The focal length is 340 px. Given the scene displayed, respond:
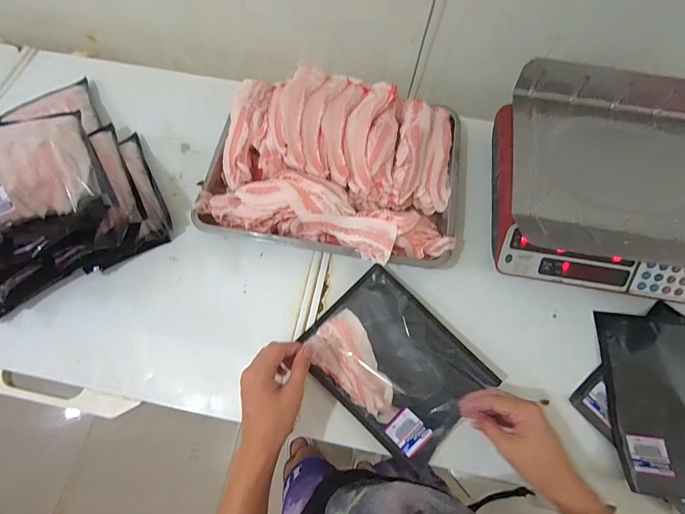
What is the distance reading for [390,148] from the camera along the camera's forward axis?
0.588m

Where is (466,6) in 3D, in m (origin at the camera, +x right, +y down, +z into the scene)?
(0.223, -0.449, 0.616)

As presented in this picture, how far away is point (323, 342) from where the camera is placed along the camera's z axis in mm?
530

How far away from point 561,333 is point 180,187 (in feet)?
2.315

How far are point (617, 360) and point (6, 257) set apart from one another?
2.980ft

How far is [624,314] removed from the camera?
549 mm

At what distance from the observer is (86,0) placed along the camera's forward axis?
73.2cm

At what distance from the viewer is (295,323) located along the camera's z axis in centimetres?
55.5

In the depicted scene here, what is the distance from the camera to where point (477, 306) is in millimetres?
565

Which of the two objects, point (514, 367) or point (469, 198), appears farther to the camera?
point (469, 198)

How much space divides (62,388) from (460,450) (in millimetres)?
633

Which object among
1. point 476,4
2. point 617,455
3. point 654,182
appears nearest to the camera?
point 617,455

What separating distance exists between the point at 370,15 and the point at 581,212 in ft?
1.715

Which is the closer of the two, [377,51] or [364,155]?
[364,155]

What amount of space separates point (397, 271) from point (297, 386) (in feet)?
0.860

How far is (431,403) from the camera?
1.548 ft

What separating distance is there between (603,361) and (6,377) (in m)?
0.933

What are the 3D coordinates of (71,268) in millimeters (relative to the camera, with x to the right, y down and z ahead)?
(-431, 18, 546)

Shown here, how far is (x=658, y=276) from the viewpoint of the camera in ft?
1.750

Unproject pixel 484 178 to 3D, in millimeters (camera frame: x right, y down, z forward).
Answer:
(266, -148, 642)

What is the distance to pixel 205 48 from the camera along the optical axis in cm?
73.3

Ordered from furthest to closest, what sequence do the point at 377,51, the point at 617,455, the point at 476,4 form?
the point at 377,51 → the point at 476,4 → the point at 617,455

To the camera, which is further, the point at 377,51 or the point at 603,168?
the point at 377,51
